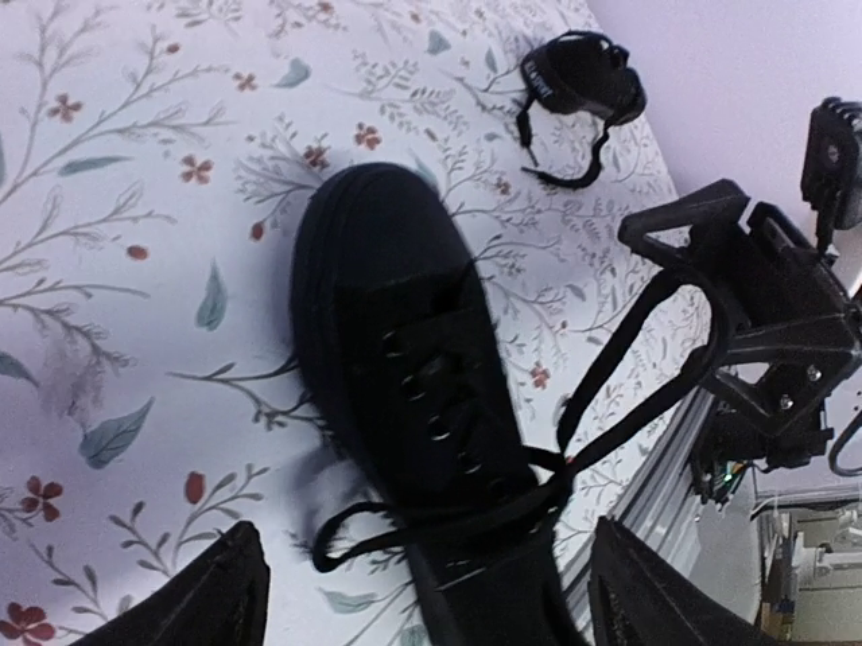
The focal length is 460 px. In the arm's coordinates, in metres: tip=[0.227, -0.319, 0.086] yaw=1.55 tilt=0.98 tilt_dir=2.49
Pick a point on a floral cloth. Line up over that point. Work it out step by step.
Floral cloth: pixel (175, 128)
Where the gripper would land: (277, 505)
Offset right in the picture ≈ -0.061 m
Offset up in the picture ≈ 0.140 m
Picture right, in the arm's axes = (cos(yaw), sin(yaw)) = (cos(1.55), sin(1.55)) = (0.021, 1.000)
Picture up, in the arm's axes = (-sin(yaw), cos(yaw)) = (-1.000, 0.021)
Move = offset right × picture right + offset up × picture up = -0.061 × (0.021, 1.000) + 0.140 × (-1.000, 0.021) = (-0.141, -0.058) m
Target = tip + move = (0.227, -0.319) + (-0.141, -0.058) = (0.086, -0.377) m
Distance to move = √((-0.141)² + (-0.058)²) = 0.152 m
Lined up already (within 0.02 m)? 0.152 ≥ 0.02, so no
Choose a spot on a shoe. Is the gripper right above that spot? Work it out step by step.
Shoe: pixel (393, 326)
Where the gripper would land: (277, 505)
Offset right in the picture ≈ 0.021 m
Offset up in the picture ≈ 0.063 m
Picture right, in the arm's axes = (cos(yaw), sin(yaw)) = (cos(1.55), sin(1.55)) = (0.021, 1.000)
Picture up, in the arm's axes = (-sin(yaw), cos(yaw)) = (-1.000, 0.021)
Move = offset right × picture right + offset up × picture up = 0.021 × (0.021, 1.000) + 0.063 × (-1.000, 0.021) = (-0.063, 0.022) m
Target = tip + move = (0.227, -0.319) + (-0.063, 0.022) = (0.164, -0.297) m
Distance to move = √((-0.063)² + 0.022²) = 0.067 m
Lined up (within 0.02 m)? 0.067 ≥ 0.02, so no
